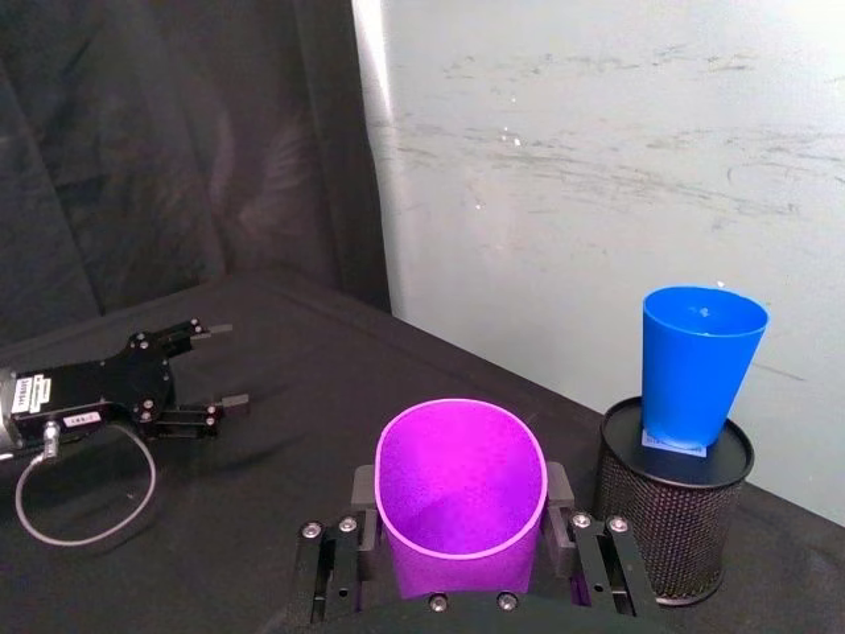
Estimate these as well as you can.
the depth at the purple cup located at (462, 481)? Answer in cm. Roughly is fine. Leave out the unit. 17
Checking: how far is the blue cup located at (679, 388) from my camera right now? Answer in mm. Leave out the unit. 284
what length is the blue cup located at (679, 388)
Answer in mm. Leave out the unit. 93
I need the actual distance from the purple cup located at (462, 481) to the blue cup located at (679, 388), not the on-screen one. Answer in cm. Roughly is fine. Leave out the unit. 17
